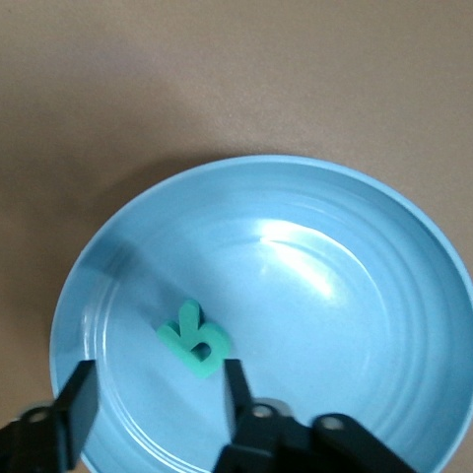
how far to the blue plate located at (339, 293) from gripper tips in each direction
Report lengths in mm. A rough figure will do. Count right and up and forward as positive.
[+85, +31, +21]
